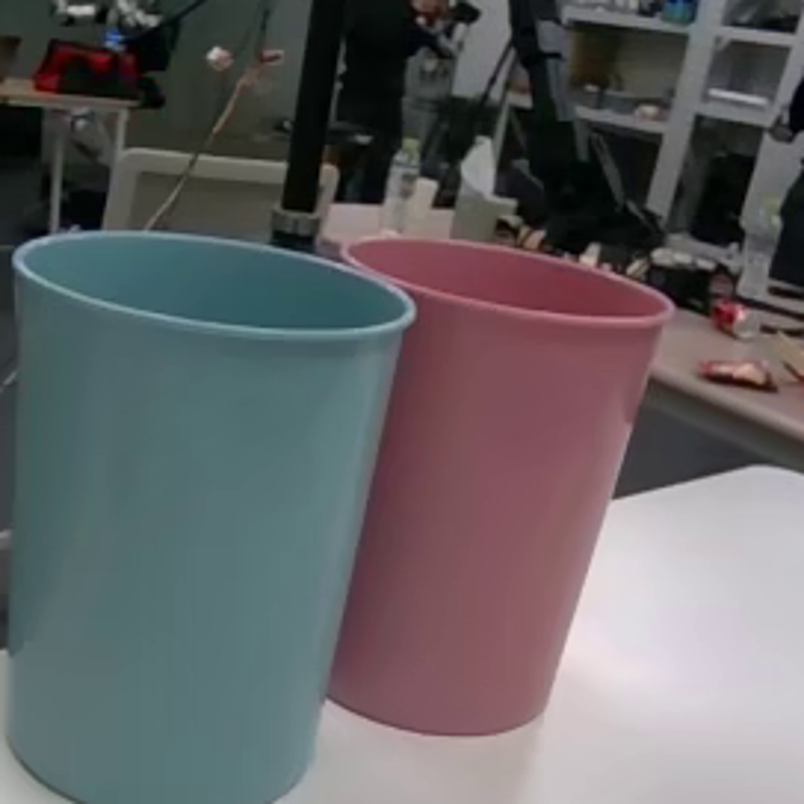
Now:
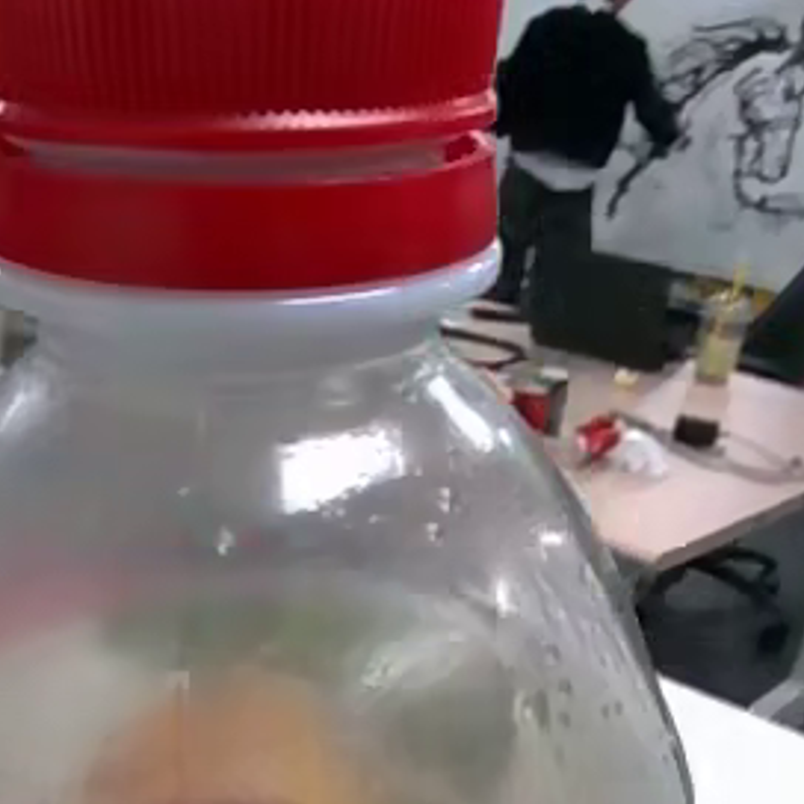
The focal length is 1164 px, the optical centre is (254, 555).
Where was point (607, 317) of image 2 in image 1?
out of view
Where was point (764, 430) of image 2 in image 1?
out of view
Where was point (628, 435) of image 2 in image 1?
out of view
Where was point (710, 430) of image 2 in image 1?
out of view
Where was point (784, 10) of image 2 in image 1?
out of view
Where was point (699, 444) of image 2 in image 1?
out of view
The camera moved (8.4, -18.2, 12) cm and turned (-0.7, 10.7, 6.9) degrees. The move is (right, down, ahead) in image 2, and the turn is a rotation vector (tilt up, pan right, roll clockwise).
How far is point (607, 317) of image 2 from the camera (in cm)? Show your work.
In image 1: out of view, so can't triangulate
Estimated depth ≈ 228.9 cm
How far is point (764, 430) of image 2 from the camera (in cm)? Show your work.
In image 1: out of view, so can't triangulate
Estimated depth ≈ 200.1 cm
